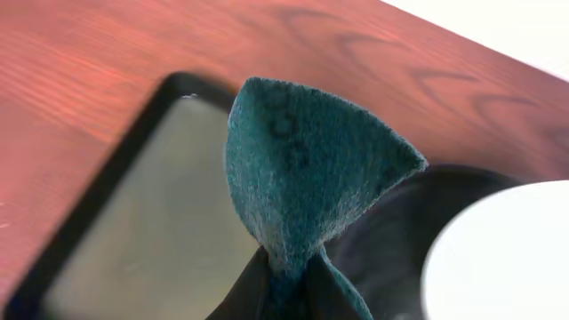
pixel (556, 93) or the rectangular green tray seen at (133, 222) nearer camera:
the rectangular green tray seen at (133, 222)
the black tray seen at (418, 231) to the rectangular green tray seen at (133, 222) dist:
299 mm
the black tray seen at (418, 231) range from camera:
318 mm
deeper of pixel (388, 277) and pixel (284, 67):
pixel (284, 67)
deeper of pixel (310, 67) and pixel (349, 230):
pixel (310, 67)
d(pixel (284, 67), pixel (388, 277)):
270 mm
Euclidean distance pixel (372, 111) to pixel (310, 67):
95 mm
